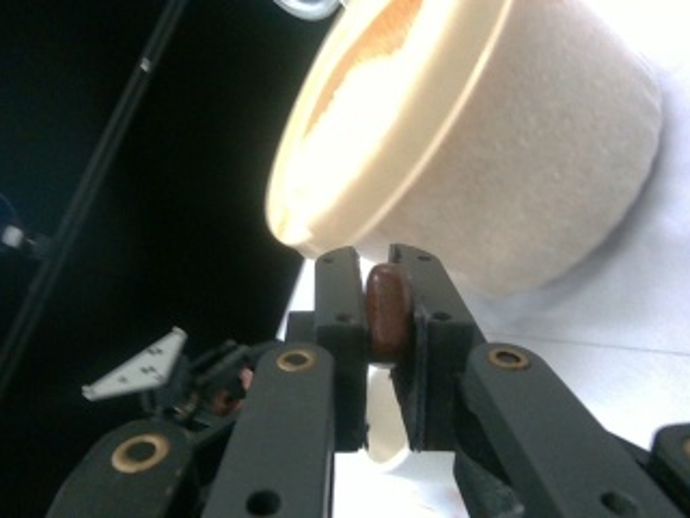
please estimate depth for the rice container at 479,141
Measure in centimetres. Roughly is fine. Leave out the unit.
19
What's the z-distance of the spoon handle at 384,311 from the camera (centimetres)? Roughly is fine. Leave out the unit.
9
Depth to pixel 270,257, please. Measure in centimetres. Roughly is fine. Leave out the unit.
131
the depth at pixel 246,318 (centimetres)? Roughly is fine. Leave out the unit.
128
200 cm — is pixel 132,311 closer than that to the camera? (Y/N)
Y
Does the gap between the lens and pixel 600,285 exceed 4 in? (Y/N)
Y
